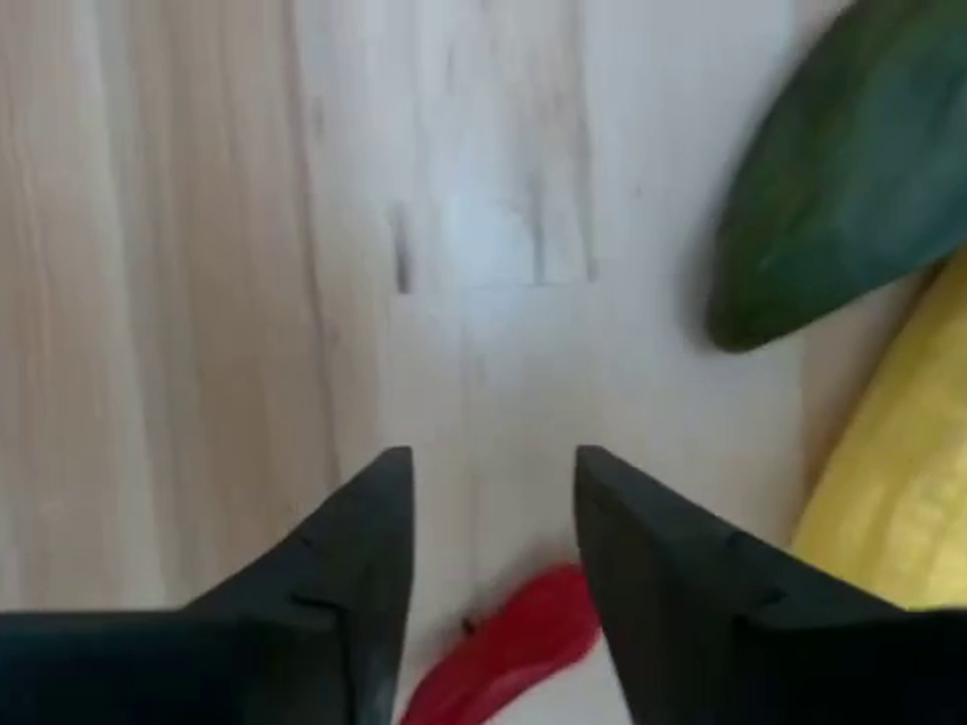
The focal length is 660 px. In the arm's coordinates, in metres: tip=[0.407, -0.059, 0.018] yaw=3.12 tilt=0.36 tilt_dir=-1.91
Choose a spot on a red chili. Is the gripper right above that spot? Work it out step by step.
Red chili: at (538, 635)
Where the gripper would land: (476, 461)
Gap right in the picture ~ 0.011 m
Gap up in the picture ~ -0.032 m
Picture right, in the arm's axes = (cos(yaw), sin(yaw)) = (cos(3.12), sin(3.12)) = (-1.000, 0.022)
Picture up, in the arm's axes = (-sin(yaw), cos(yaw)) = (-0.022, -1.000)
Move = gap right * picture right + gap up * picture up = 0.011 * (-1.000, 0.022) + (-0.032) * (-0.022, -1.000) = (-0.010, 0.032) m
Target = tip + move = (0.407, -0.059) + (-0.010, 0.032) = (0.397, -0.027) m
Length of the move = sqrt((-0.010)**2 + 0.032**2) = 0.034 m
Lined up (within 0.02 m)? 0.034 >= 0.02, so no
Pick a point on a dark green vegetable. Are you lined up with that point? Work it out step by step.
Dark green vegetable: at (915, 131)
Where the gripper would land: (476, 461)
Gap right in the picture ~ 0.068 m
Gap up in the picture ~ 0.057 m
Picture right, in the arm's axes = (cos(yaw), sin(yaw)) = (cos(3.12), sin(3.12)) = (-1.000, 0.022)
Picture up, in the arm's axes = (-sin(yaw), cos(yaw)) = (-0.022, -1.000)
Move = gap right * picture right + gap up * picture up = 0.068 * (-1.000, 0.022) + 0.057 * (-0.022, -1.000) = (-0.069, -0.056) m
Target = tip + move = (0.407, -0.059) + (-0.069, -0.056) = (0.338, -0.115) m
Length of the move = sqrt((-0.069)**2 + (-0.056)**2) = 0.089 m
Lined up (within 0.02 m)? 0.089 >= 0.02, so no
